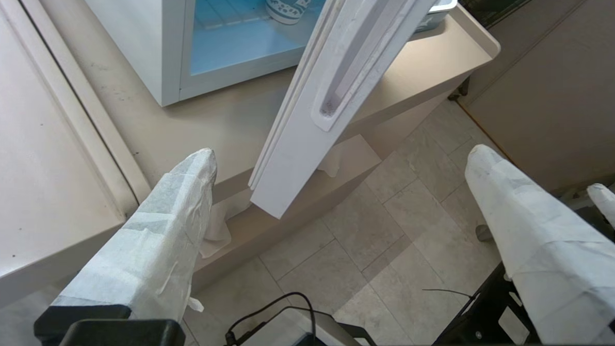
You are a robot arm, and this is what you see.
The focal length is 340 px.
the point at [522, 72] vs the point at [578, 8] closest: The point at [578, 8].
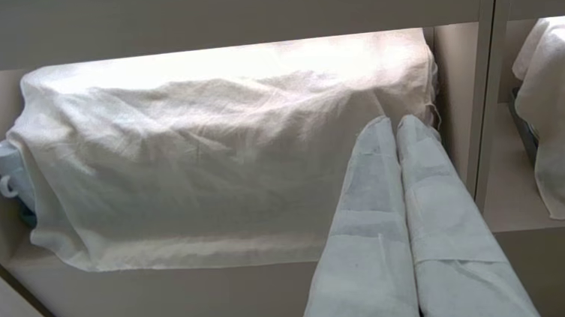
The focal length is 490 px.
the point at [112, 246] vs the point at [442, 38] closest: The point at [442, 38].
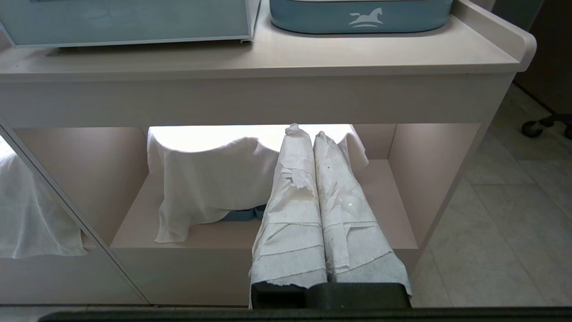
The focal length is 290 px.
the point at [115, 223] vs the point at [25, 161] closest: The point at [25, 161].
